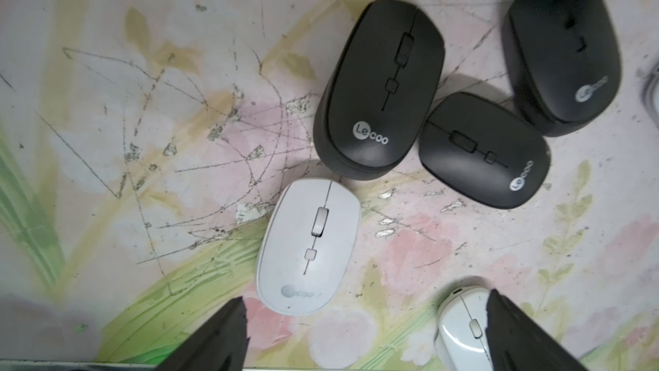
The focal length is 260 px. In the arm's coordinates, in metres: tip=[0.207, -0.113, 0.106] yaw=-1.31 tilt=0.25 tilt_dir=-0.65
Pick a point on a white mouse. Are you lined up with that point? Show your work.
White mouse: pixel (310, 247)
Going straight down, the gripper lands at: (344, 209)
Offset right in the picture: about -0.023 m
Offset up in the picture: about -0.019 m
Picture right, in the arm's axes = (cos(yaw), sin(yaw)) = (cos(-1.31), sin(-1.31)) = (0.258, -0.966)
Picture up, in the arm's axes = (-sin(yaw), cos(yaw)) = (0.966, 0.258)
Move = offset right * picture right + offset up * picture up = -0.023 * (0.258, -0.966) + (-0.019) * (0.966, 0.258) = (-0.024, 0.017) m
Target = tip + move = (0.207, -0.113) + (-0.024, 0.017) = (0.183, -0.096) m
Distance to move = sqrt((-0.024)^2 + 0.017^2) = 0.029 m
Lined up (within 0.02 m)? 0.029 >= 0.02, so no
